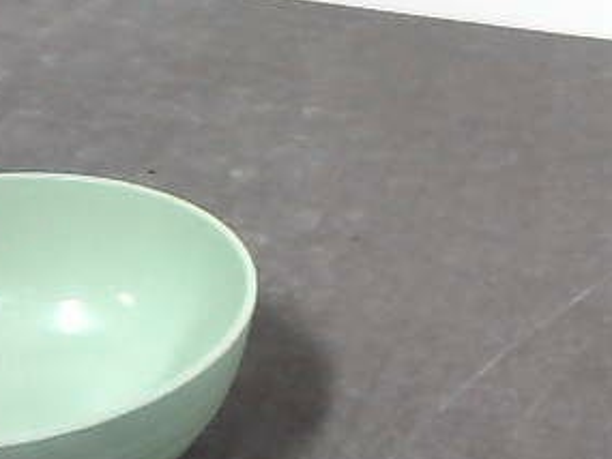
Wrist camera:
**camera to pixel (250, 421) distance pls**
12.7 in

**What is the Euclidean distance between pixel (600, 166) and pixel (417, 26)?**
9.1 in

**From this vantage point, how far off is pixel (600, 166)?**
19.9 in

